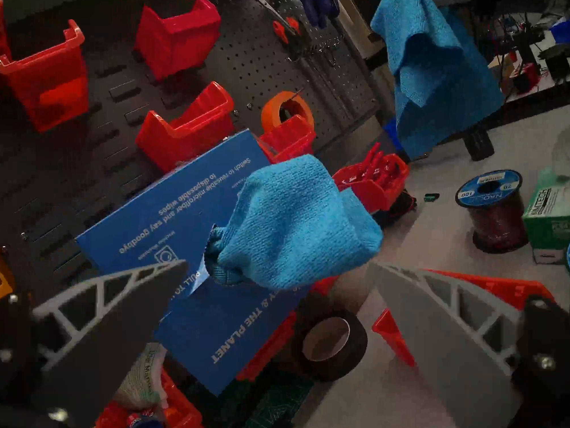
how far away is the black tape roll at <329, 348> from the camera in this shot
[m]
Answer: 0.377m.
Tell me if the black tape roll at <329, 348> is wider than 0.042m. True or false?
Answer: True.
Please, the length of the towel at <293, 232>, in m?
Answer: 0.140m.
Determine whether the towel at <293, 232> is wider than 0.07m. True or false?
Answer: True.
